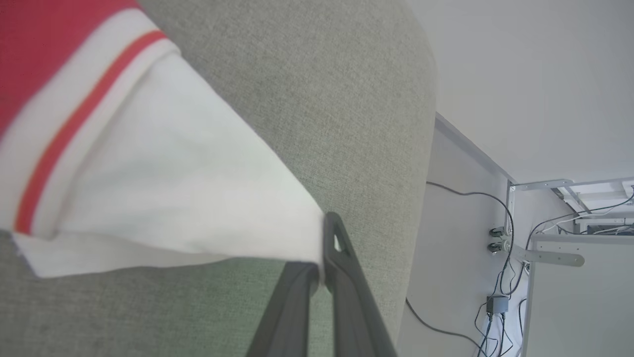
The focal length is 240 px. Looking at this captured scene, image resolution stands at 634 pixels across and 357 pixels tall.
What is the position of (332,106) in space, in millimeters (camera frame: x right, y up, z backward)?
(12, 54, -188)

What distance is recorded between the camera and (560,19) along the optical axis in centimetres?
40.2

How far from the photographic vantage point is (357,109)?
0.202 metres

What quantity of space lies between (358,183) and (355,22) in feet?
0.459

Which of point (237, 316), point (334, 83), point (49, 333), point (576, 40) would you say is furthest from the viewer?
point (576, 40)

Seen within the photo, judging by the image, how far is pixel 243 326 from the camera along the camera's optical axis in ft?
0.452

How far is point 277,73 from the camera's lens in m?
0.165

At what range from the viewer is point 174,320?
122 millimetres

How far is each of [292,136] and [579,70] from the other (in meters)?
0.675

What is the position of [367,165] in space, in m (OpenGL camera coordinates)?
(0.042, 0.010, -0.201)

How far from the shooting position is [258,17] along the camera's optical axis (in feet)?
0.534

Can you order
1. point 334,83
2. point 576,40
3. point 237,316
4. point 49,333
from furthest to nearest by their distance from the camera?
1. point 576,40
2. point 334,83
3. point 237,316
4. point 49,333

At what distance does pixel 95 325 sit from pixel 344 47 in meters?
0.232

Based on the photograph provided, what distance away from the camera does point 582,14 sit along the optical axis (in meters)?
0.383

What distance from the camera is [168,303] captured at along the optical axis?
0.122 meters

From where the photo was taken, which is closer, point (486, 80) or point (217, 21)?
point (217, 21)

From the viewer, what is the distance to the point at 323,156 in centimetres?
17.9

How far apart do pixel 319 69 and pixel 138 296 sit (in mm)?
181

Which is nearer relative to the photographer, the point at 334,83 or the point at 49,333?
the point at 49,333

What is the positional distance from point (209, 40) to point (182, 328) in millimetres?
159

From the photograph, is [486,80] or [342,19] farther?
[486,80]

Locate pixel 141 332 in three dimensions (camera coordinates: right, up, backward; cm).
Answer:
(-8.3, -7.4, -11.4)

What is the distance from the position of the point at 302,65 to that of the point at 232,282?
150 mm
